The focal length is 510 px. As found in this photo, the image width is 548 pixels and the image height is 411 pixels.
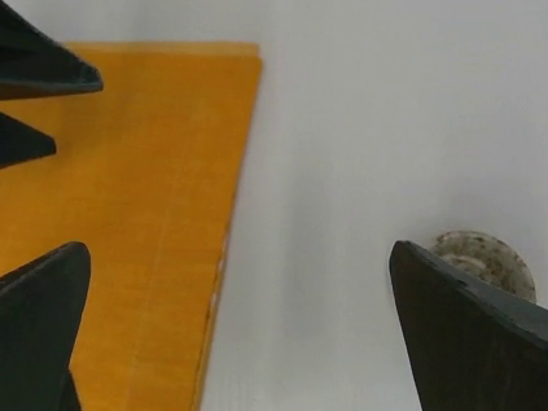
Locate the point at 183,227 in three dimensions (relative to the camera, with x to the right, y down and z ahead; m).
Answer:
(-0.067, 0.016, 0.372)

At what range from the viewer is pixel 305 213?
36.6 cm

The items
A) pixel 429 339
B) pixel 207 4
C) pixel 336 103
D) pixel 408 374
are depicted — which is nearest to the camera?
pixel 429 339

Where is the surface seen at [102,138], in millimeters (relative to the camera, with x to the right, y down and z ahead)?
(-138, -54, 401)

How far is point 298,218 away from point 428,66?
0.154 metres

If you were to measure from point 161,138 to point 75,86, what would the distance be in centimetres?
12.9

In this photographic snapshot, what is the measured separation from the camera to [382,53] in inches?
15.52

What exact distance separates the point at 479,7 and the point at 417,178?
0.501 ft

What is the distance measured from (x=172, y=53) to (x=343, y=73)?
143 millimetres

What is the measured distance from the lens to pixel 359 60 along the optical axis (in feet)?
1.296

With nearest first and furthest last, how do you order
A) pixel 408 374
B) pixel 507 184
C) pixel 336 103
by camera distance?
pixel 408 374
pixel 507 184
pixel 336 103

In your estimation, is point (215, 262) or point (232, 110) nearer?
point (215, 262)

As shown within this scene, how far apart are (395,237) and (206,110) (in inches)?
6.81

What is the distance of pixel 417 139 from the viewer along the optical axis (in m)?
0.371

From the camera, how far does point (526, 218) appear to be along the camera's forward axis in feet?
1.138

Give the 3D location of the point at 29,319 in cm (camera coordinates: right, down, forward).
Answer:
(-5.2, 2.4, 10.6)

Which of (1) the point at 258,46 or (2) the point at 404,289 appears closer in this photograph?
(2) the point at 404,289

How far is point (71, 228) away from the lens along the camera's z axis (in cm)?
38.1

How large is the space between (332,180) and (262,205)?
0.176 ft

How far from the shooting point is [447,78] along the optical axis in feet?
1.255

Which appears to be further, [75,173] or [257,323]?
[75,173]

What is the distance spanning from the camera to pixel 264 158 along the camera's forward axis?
1.249ft

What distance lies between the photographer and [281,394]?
333 millimetres
